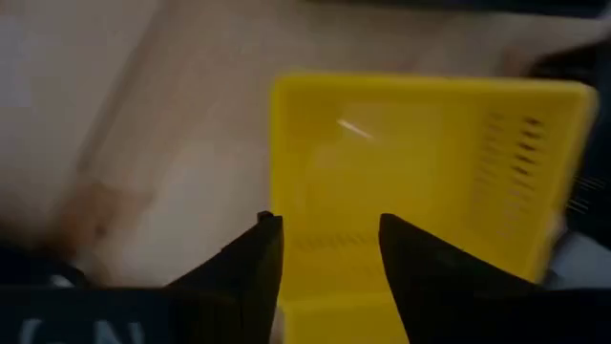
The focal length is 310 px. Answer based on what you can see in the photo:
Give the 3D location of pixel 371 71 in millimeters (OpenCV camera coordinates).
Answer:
(41, -67, 199)

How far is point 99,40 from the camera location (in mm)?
164

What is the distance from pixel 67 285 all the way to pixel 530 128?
11.16 inches

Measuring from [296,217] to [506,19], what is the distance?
19.5 cm

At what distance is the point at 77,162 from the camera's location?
0.597 ft

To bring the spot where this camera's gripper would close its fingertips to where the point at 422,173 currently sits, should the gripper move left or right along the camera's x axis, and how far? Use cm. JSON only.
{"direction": "right", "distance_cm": 7.2}

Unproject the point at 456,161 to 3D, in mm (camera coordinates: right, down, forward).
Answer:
(108, -9, 222)

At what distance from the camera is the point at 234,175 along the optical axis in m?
0.204

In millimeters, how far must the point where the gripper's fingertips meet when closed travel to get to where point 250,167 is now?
109

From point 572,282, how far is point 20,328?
352mm

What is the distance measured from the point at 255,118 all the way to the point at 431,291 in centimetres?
15.1

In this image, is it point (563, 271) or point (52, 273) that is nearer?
point (52, 273)

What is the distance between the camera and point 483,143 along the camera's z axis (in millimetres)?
211

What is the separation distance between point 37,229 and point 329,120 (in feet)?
0.639

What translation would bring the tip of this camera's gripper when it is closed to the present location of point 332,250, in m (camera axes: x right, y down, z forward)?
(0.007, 0.033, 0.105)

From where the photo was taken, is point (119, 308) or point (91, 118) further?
point (91, 118)

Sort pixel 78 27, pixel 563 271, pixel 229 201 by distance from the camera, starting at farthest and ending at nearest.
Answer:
1. pixel 563 271
2. pixel 229 201
3. pixel 78 27

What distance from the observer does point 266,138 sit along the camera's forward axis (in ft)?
0.655

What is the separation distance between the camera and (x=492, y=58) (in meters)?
0.213

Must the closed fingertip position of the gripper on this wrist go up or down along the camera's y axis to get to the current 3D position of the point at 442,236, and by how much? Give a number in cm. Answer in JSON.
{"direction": "down", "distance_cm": 2.6}

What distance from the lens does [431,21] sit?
0.195m

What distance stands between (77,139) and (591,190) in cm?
32.7

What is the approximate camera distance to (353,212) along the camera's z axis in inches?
8.69

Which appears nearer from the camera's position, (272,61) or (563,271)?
(272,61)

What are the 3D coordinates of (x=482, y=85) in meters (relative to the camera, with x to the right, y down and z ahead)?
(0.085, -0.044, 0.149)

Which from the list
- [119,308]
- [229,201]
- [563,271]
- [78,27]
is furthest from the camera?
[563,271]

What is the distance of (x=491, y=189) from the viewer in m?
0.206
